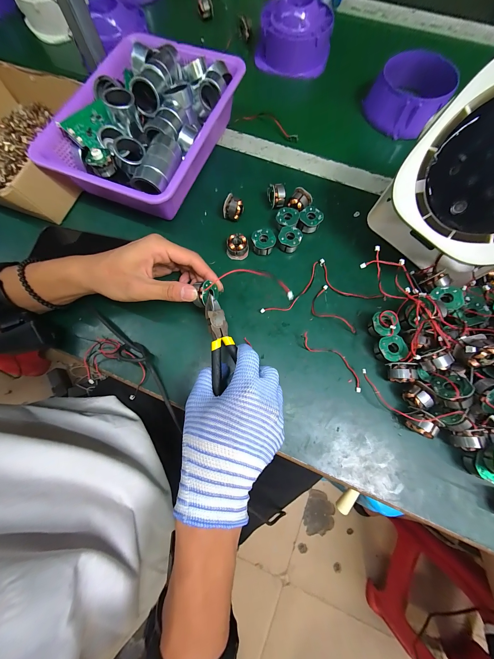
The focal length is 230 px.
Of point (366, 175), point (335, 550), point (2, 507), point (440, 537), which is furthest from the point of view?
point (335, 550)

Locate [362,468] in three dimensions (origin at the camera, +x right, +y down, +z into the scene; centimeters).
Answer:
(12.6, 15.2, 25.1)

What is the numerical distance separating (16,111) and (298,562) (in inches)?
57.34

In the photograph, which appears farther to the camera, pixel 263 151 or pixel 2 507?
pixel 263 151

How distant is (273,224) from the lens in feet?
1.141

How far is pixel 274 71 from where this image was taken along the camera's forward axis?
43.4 cm

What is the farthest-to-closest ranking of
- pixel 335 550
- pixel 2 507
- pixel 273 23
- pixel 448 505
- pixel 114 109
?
pixel 335 550, pixel 273 23, pixel 114 109, pixel 448 505, pixel 2 507

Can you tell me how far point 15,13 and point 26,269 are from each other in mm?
604

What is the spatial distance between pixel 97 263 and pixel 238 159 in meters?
0.289

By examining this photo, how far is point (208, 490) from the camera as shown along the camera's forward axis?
0.182m

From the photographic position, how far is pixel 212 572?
17.7cm

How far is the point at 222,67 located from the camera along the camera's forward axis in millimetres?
327

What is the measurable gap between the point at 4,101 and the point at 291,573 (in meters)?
1.491

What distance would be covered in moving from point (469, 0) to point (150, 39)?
0.695 m

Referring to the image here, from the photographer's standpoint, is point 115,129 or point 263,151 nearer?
point 115,129

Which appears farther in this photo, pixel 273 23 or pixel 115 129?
pixel 273 23

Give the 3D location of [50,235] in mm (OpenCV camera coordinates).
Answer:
(-284, -136, 332)

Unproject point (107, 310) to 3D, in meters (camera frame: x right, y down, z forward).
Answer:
(-0.184, -0.025, 0.302)

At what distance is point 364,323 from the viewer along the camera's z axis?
298 millimetres

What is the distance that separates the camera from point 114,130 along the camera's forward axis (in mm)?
302

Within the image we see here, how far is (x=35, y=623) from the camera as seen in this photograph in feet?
0.589

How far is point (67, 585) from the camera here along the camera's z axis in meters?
0.209

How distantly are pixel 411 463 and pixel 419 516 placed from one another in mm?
50
